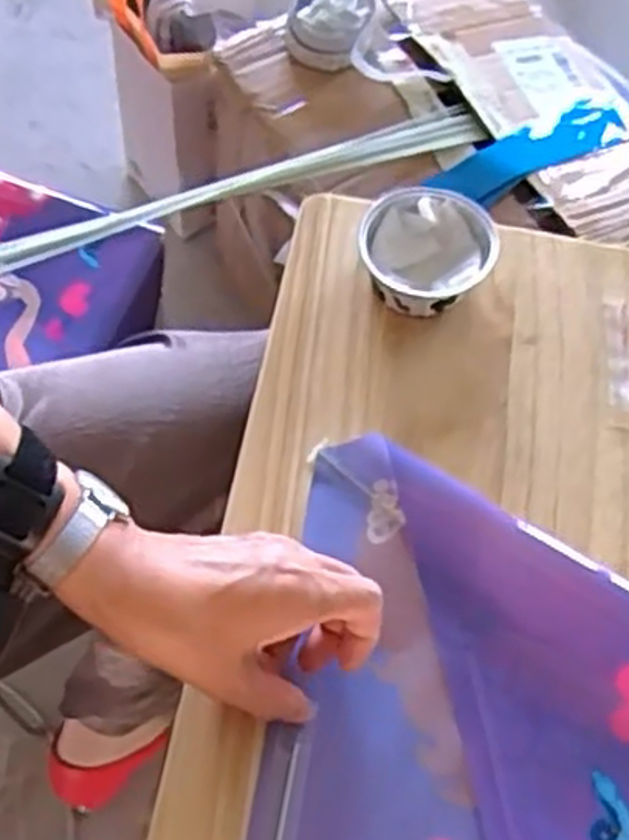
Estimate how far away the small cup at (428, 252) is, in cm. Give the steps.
Endpoints: (358, 251), (499, 251)
True span ≈ 8.9 cm
Span in the image = 499 − 358 = 141 px
Focal length ≈ 1010 px
Distance = focal length × true span ÷ span in the image = 1010 × 8.9 ÷ 141 = 63.8 cm
